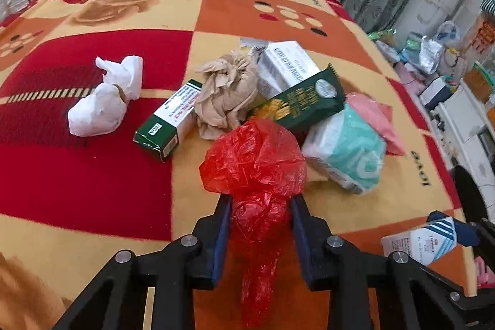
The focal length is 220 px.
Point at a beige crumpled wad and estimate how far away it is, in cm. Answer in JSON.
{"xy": [224, 92], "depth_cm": 16.2}
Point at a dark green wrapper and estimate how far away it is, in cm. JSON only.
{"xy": [300, 103], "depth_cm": 16.6}
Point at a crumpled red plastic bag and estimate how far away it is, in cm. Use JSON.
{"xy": [255, 164], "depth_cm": 11.0}
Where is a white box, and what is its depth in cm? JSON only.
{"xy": [285, 67], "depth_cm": 21.1}
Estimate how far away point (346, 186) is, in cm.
17.6
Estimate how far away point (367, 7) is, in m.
1.794
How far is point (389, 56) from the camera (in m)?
1.640
